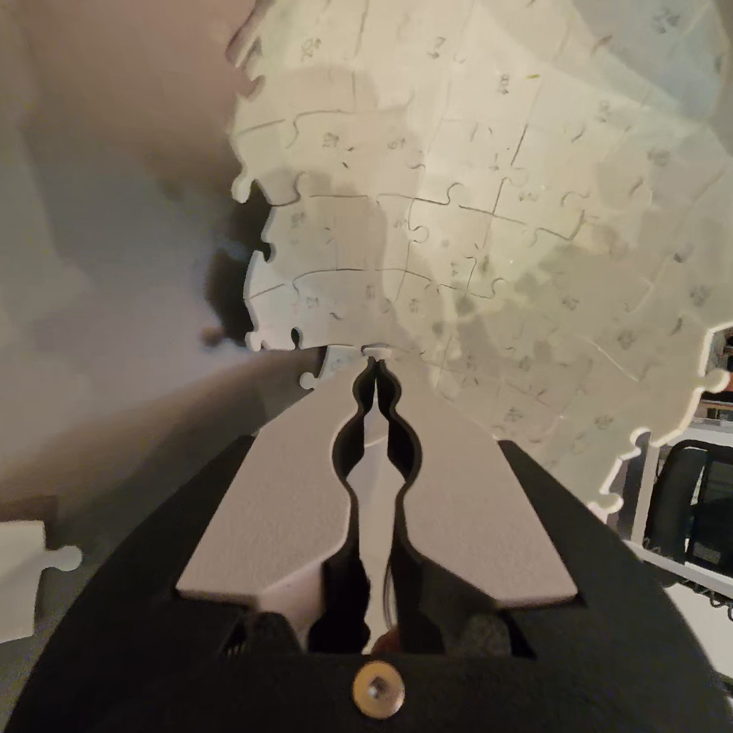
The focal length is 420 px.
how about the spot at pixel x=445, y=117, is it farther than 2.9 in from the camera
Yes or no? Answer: Yes.
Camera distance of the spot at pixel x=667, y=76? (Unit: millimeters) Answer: 98 mm.
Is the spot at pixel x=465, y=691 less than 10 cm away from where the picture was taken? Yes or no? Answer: Yes.
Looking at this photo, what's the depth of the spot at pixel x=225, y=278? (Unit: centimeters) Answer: 12.5 cm.
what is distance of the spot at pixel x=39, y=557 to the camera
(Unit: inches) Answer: 3.7 in.
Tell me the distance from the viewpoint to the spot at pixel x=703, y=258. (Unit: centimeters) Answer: 10.8 cm.
